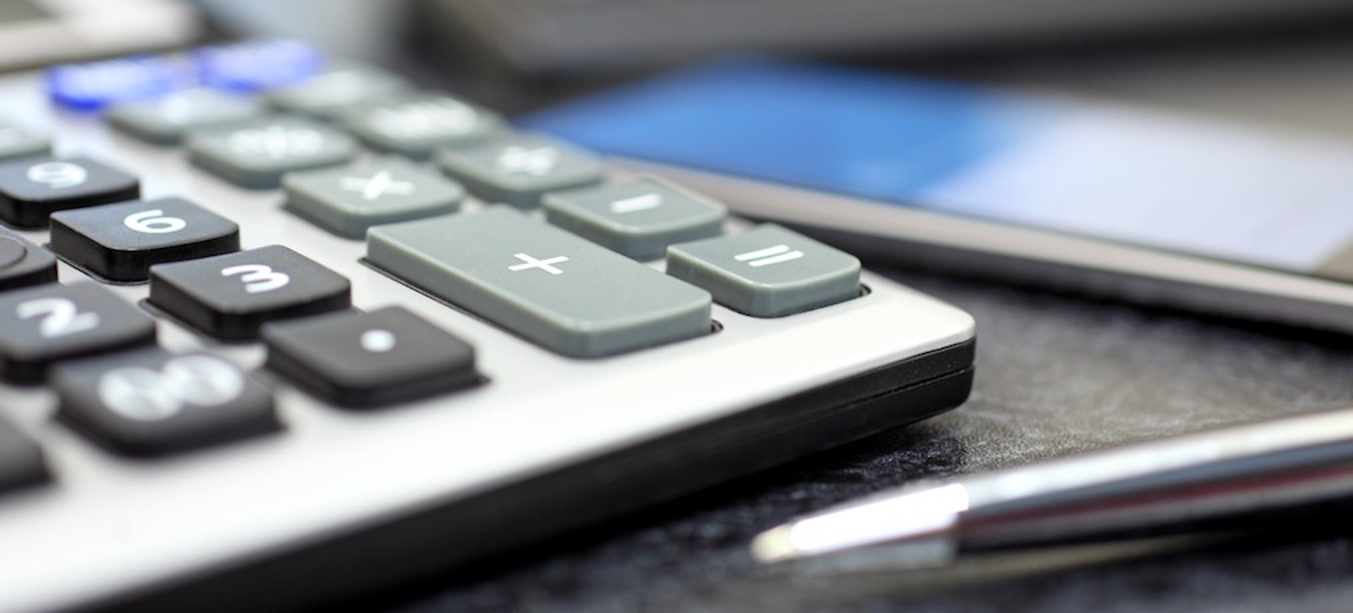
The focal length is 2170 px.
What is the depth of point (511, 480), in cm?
12.9
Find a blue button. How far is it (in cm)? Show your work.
Pixel: (111, 81)
Edge pixels: (48, 88), (183, 75)
Size in the image = sqrt((183 - 48)**2 + (88 - 75)**2) = 136 px
Actual size ~ 1.3 cm
Distance from the camera = focal length * actual size / size in the image = 2170 * 1.3 / 136 = 20.7 cm
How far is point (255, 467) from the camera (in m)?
0.12
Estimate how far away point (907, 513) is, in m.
0.13
